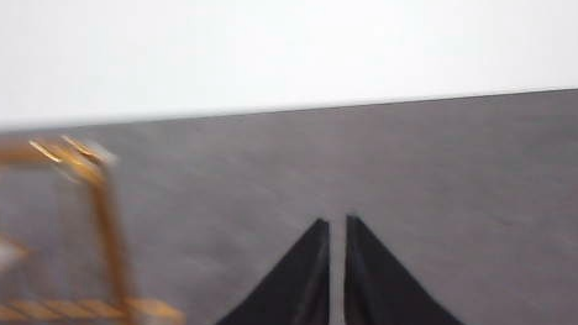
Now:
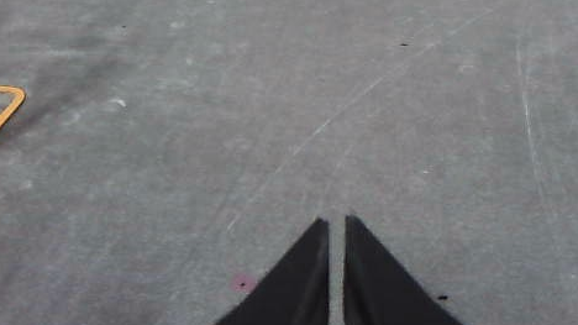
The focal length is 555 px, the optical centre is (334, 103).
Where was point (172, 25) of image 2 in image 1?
[292, 224]
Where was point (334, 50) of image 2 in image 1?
[438, 237]
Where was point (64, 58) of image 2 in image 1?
[209, 272]
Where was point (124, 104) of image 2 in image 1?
hidden
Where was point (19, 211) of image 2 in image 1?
out of view
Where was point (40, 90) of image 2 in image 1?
[193, 310]
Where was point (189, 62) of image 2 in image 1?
hidden
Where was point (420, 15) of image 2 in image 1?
[516, 187]
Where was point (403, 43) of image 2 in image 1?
[503, 223]
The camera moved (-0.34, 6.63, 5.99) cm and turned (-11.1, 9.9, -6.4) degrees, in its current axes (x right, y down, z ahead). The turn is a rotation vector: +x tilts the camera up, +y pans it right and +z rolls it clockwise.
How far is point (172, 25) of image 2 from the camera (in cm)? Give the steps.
Match in image 1: (292, 224)
Lens distortion: small
Without the rotation = (292, 224) rotated by (11.1, -9.9, 6.4) degrees = (188, 106)
Shift in y = 106 − 25 = 81 px
Pixels from centre = 106 − 103 = 3 px
Depth = (focal length × move down − pixels from centre × move ahead) / shift = (555 × 6.63 − 3 × 5.99) / 81 = (3679.65 − 17.97) / 81 = 3661.68 / 81 = 45.2 cm
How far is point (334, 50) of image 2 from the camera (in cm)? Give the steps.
Match in image 1: (438, 237)
Lens distortion: small
Without the rotation = (438, 237) rotated by (11.1, -9.9, 6.4) degrees = (330, 131)
Shift in y = 131 − 50 = 81 px
Pixels from centre = 131 − 103 = 28 px
Depth = (focal length × move down − pixels from centre × move ahead) / shift = (555 × 6.63 − 28 × 5.99) / 81 = (3679.65 − 167.72) / 81 = 3511.93 / 81 = 43.4 cm
